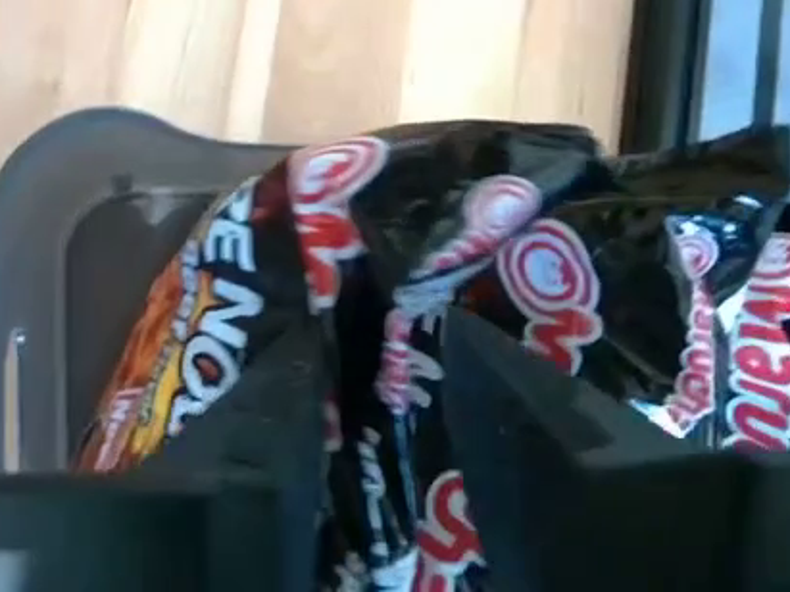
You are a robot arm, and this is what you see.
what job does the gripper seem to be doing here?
grasping a food packet

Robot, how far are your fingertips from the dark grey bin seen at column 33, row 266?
Approximately 10.6 centimeters

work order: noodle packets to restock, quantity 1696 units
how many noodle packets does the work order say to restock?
1696 units

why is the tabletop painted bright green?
it isn't, it's light wood

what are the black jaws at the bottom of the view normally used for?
gripping and picking things up

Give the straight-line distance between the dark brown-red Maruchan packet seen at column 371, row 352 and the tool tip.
Approximately 0.7 centimeters

